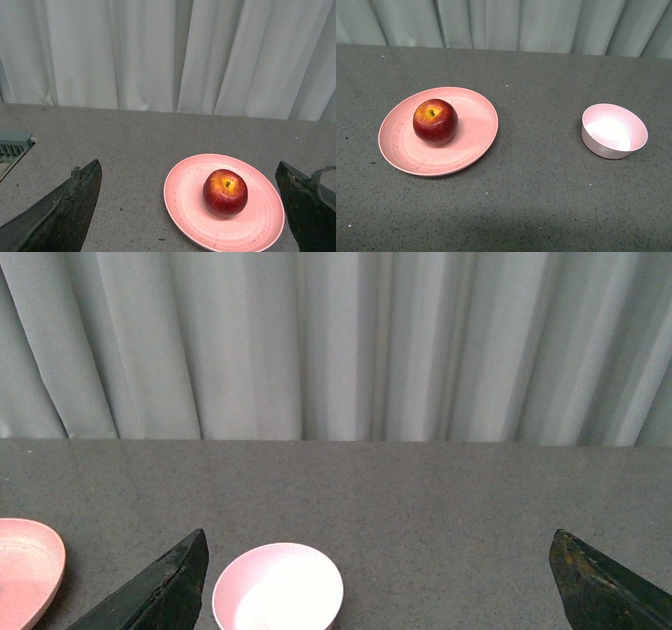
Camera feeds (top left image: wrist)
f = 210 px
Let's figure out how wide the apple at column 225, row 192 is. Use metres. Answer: 0.075
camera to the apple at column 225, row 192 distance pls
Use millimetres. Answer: 349
